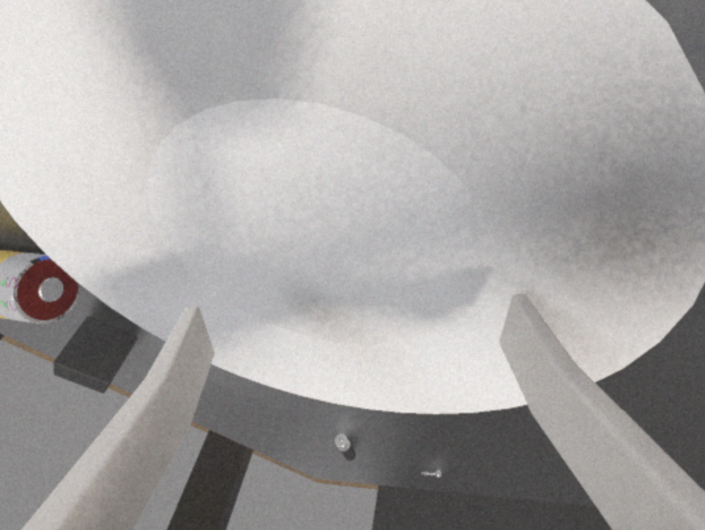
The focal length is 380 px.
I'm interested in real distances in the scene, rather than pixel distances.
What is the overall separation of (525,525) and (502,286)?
1.647 ft

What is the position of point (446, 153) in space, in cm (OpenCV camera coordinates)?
(2.3, -2.7, 9.4)

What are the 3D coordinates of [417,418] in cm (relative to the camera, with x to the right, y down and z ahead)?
(4.3, 10.3, 26.0)

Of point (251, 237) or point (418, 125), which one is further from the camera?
point (251, 237)

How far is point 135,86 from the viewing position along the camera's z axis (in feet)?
0.305

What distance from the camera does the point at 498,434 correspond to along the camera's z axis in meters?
0.250

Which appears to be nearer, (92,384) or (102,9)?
(102,9)

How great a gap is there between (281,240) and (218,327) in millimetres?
79

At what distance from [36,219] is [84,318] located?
0.138 metres

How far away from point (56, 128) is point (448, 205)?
0.112m

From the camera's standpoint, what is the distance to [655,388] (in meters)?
0.167

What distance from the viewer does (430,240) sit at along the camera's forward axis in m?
0.121

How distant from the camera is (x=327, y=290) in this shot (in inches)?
6.10

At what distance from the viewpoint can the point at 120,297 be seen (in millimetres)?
174

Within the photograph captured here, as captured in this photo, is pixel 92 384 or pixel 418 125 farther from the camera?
pixel 92 384

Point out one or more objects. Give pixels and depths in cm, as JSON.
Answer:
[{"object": "plate", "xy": [344, 149], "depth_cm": 10.1}, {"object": "block", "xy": [94, 355], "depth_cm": 23.6}]

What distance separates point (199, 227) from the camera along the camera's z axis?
5.52 inches

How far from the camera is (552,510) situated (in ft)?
1.562
